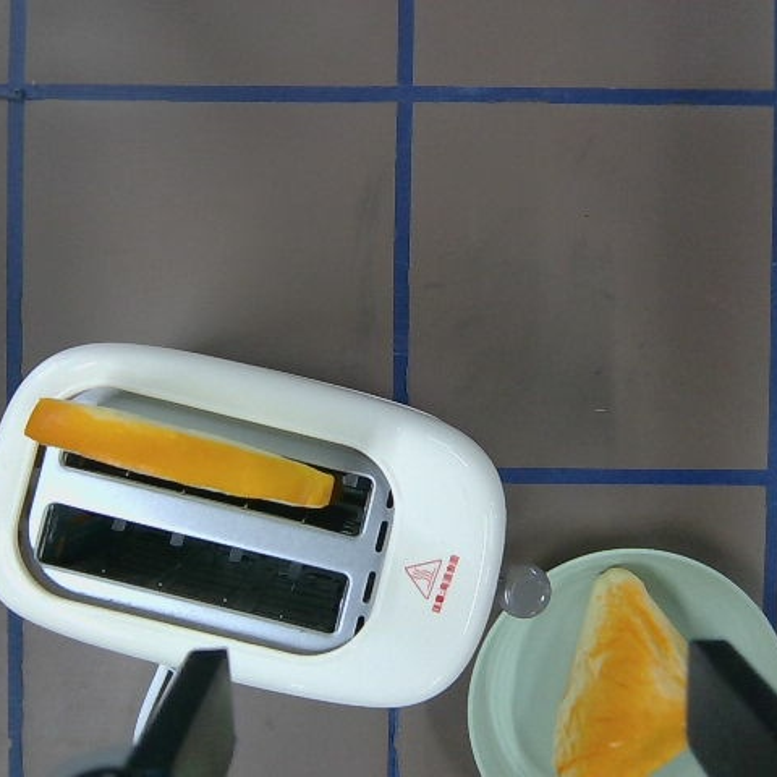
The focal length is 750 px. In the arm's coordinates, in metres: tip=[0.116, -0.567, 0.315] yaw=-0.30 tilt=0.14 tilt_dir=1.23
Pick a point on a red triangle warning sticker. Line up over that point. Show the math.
Red triangle warning sticker: at (428, 573)
Where the gripper would land: (426, 538)
Gap right in the image ≈ 0.000 m
Gap up in the image ≈ -0.015 m
Image right, in the arm's axes = (cos(yaw), sin(yaw)) = (cos(-0.30), sin(-0.30)) = (0.955, -0.296)
Image up, in the arm's axes = (-sin(yaw), cos(yaw)) = (0.296, 0.955)
Move = gap right * image right + gap up * image up = 0.000 * (0.955, -0.296) + (-0.015) * (0.296, 0.955) = (-0.004, -0.014) m
New position = tip + move = (0.116, -0.567) + (-0.004, -0.014) = (0.112, -0.581) m
Length of the move = sqrt((-0.004)^2 + (-0.014)^2) = 0.015 m
Lined up already (within 0.02 m)? 0.015 < 0.02, so yes
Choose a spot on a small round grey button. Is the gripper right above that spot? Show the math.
Small round grey button: at (523, 591)
Where the gripper would land: (426, 538)
Gap right in the image ≈ 0.043 m
Gap up in the image ≈ -0.028 m
Image right, in the arm's axes = (cos(yaw), sin(yaw)) = (cos(-0.30), sin(-0.30)) = (0.955, -0.296)
Image up, in the arm's axes = (-sin(yaw), cos(yaw)) = (0.296, 0.955)
Move = gap right * image right + gap up * image up = 0.043 * (0.955, -0.296) + (-0.028) * (0.296, 0.955) = (0.033, -0.039) m
New position = tip + move = (0.116, -0.567) + (0.033, -0.039) = (0.149, -0.606) m
Length of the move = sqrt(0.033^2 + (-0.039)^2) = 0.051 m
Lined up (within 0.02 m)? 0.051 >= 0.02, so no
